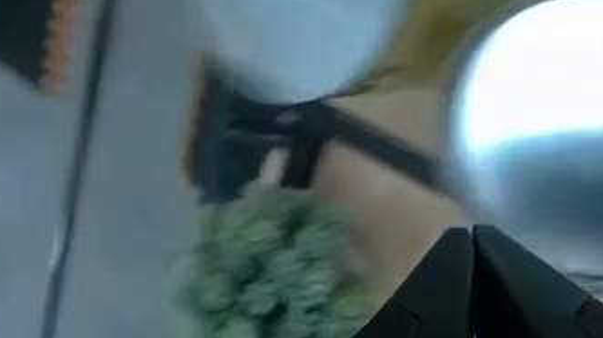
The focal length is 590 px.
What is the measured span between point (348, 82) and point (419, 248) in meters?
0.287

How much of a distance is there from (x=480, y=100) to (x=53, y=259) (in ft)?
6.718

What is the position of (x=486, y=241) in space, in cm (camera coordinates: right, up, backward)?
(3.0, -1.2, -9.4)

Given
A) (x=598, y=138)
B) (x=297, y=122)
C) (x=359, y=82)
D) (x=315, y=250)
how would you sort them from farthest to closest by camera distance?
(x=297, y=122)
(x=315, y=250)
(x=359, y=82)
(x=598, y=138)

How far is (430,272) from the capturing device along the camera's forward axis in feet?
0.269

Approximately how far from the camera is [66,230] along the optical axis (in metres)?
2.026

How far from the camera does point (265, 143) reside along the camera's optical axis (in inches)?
18.13

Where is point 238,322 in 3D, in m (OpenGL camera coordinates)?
(-0.034, -0.087, -0.347)

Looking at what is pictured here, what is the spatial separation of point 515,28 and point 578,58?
16mm

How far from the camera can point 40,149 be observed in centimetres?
199.0

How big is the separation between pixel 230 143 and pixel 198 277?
14.0 centimetres

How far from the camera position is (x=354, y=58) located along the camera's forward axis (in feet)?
0.494

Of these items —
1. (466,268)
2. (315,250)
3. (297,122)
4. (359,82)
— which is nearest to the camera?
(466,268)

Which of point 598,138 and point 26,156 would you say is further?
point 26,156

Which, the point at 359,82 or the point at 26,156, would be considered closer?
the point at 359,82

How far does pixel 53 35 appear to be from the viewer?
1.938 m

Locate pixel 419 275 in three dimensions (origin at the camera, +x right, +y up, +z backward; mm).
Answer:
(17, -15, -81)

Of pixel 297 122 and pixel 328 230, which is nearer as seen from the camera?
pixel 328 230

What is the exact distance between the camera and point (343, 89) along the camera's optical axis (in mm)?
156

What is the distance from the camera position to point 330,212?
14.20 inches

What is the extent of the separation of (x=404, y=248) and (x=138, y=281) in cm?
157.7

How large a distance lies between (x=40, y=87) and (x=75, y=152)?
0.273 meters

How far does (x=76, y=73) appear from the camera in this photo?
1.885 meters
